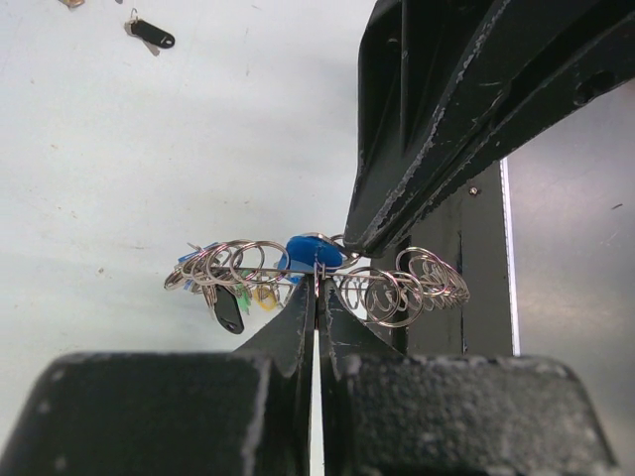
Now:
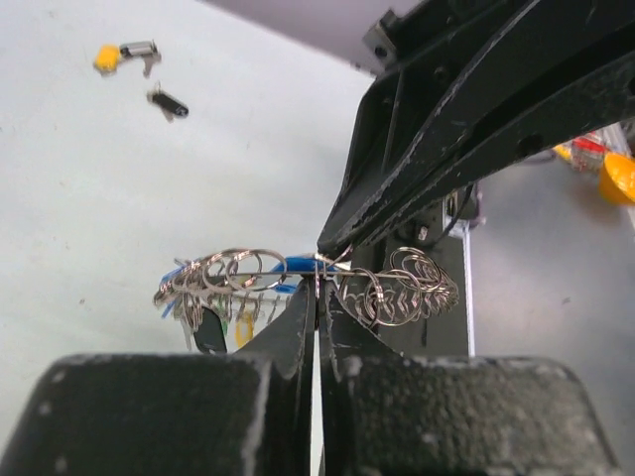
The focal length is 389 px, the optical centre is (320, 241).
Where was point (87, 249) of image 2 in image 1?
[95, 215]
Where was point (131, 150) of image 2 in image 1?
[120, 96]
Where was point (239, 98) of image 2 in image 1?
[230, 15]
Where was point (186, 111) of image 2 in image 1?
[172, 41]
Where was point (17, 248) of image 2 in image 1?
[24, 223]
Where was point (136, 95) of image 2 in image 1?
[113, 28]
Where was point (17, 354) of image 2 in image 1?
[50, 330]
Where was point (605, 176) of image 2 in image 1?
out of view
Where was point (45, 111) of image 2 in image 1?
[16, 63]
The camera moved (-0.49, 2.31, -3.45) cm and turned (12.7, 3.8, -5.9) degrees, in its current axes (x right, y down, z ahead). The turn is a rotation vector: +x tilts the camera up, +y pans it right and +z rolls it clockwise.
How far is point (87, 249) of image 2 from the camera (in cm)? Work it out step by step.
In image 1: (95, 215)
Lens distortion: small
Corrected for the turn = (95, 215) rotated by (-12.7, -3.8, 5.9) degrees = (58, 277)
Parallax in x = 58 - 87 = -29 px
Pixels from centre = 58 - 320 = -262 px
Depth = (focal length · move right - pixels from centre · move ahead) / parallax = (389 · (-0.49) - (-262) · (-3.45)) / (-29) = (-190.61 - 903.9) / (-29) = -1094.51 / (-29) = 37.7 cm
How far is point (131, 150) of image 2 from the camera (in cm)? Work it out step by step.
In image 1: (120, 96)
Lens distortion: small
Corrected for the turn = (120, 96) rotated by (-12.7, -3.8, 5.9) degrees = (111, 165)
Parallax in x = 111 - 131 = -20 px
Pixels from centre = 111 - 320 = -209 px
Depth = (focal length · move right - pixels from centre · move ahead) / parallax = (389 · (-0.49) - (-209) · (-3.45)) / (-20) = (-190.61 - 721.05) / (-20) = -911.66 / (-20) = 45.6 cm
